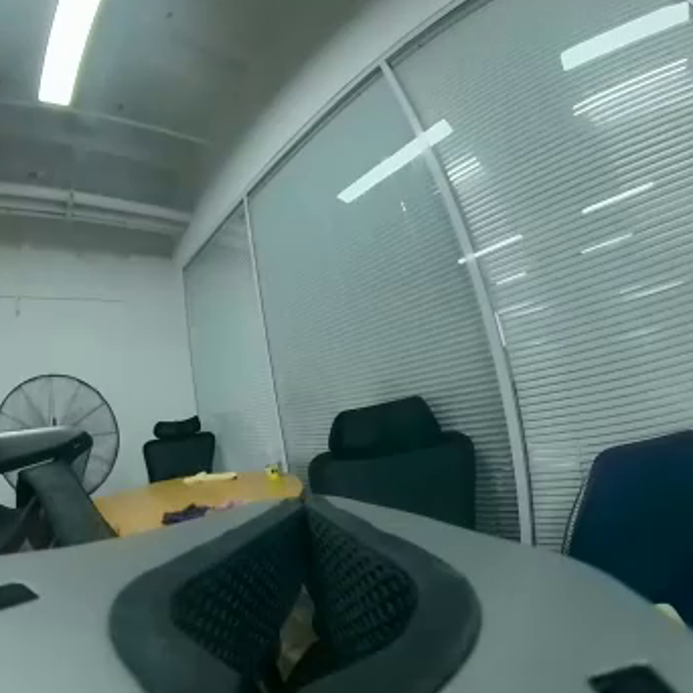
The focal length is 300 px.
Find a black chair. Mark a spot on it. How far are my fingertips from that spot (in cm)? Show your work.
Where the fingertips would meet: at (293, 487), depth ≈ 10.7 cm
Black chair: at (404, 448), depth ≈ 90.2 cm
Forward = object depth − fingertip depth = 90.2 − 10.7 = 79.5 cm
Right of the fingertips ≈ 29.1 cm
Down from the fingertips ≈ 27.5 cm
Distance = √(forward² + right² + down²) = √(79.5² + 29.1² + 27.5²) = 89.0 cm
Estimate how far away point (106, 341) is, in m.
2.09
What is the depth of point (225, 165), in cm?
196.4
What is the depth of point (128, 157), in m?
2.05
